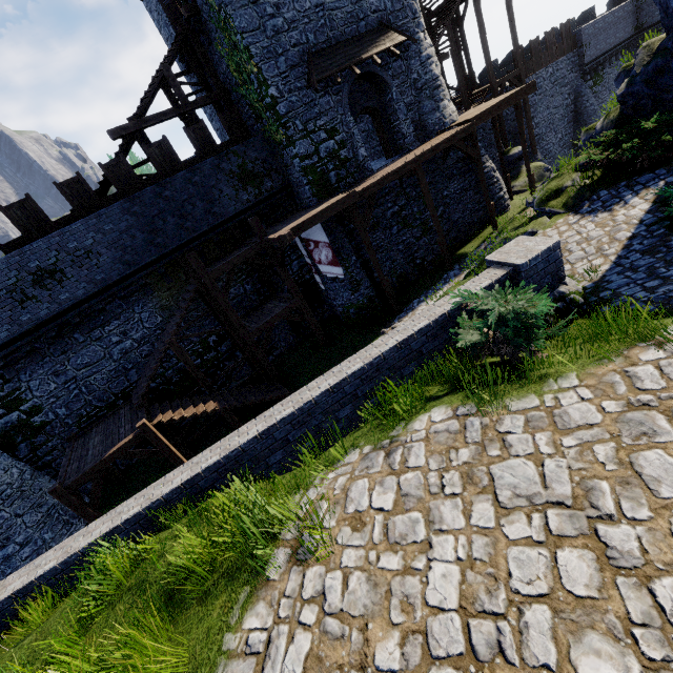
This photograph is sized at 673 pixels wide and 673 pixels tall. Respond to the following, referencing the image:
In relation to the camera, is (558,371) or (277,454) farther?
(277,454)

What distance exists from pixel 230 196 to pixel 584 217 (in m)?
14.7

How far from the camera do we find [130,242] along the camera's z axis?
1465 centimetres

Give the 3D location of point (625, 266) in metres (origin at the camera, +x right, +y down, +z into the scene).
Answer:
(6.77, -1.64, 7.89)

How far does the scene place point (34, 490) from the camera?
13000 millimetres

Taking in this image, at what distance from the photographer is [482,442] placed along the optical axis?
3725mm

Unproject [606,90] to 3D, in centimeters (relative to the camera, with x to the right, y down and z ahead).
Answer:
(2462, -2242, 3072)

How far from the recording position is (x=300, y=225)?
1345 centimetres

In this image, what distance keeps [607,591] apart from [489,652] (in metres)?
0.92

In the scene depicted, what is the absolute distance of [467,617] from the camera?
2.55m

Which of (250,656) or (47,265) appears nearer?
(250,656)

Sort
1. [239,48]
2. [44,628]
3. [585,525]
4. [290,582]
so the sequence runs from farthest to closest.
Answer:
[239,48] → [44,628] → [290,582] → [585,525]

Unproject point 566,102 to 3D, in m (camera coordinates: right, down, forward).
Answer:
(19.55, -19.90, 28.62)

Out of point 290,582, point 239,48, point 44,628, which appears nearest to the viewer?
point 290,582

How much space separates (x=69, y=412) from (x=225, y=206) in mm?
11741

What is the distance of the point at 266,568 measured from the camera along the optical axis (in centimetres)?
364

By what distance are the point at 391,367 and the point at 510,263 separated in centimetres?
311

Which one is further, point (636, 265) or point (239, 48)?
point (239, 48)

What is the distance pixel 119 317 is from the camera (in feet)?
50.2

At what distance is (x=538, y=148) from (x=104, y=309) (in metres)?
33.7

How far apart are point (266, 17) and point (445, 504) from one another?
18.8 metres

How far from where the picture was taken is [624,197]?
10.5m

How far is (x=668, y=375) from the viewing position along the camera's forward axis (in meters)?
3.38
